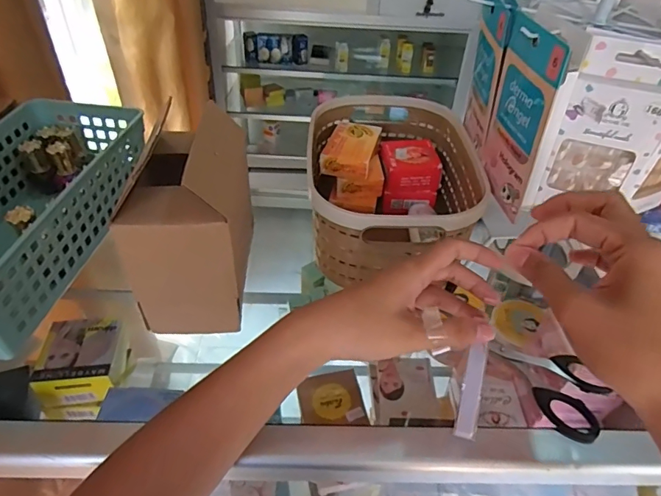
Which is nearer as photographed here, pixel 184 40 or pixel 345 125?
pixel 345 125

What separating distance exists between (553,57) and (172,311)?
1.101 ft

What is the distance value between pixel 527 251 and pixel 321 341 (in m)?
0.136

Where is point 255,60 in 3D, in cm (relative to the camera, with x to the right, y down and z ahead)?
(-28.4, -70.5, 172.6)

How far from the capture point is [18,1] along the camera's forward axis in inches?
25.77

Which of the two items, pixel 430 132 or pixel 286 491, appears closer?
pixel 430 132

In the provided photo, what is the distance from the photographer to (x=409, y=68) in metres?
1.702

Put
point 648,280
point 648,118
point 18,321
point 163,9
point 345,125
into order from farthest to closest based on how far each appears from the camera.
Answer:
point 163,9, point 345,125, point 18,321, point 648,118, point 648,280

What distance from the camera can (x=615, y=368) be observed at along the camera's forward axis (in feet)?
0.735

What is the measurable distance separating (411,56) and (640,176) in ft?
4.859

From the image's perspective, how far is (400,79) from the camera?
173.9cm

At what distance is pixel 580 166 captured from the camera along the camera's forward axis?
0.365 metres

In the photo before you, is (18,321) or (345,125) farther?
(345,125)

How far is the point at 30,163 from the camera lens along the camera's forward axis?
1.684 ft

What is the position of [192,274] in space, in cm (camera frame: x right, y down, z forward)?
(-10.6, 2.1, 35.3)

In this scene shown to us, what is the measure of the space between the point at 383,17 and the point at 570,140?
1.378 metres

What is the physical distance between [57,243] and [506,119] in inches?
15.55

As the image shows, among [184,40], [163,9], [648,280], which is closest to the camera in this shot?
[648,280]

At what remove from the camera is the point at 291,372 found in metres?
0.283

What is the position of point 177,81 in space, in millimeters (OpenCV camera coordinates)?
(-401, -435, 1198)

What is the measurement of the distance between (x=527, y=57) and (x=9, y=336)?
44.7 cm

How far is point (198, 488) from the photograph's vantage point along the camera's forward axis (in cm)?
28.3

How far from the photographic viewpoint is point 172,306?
1.230 feet
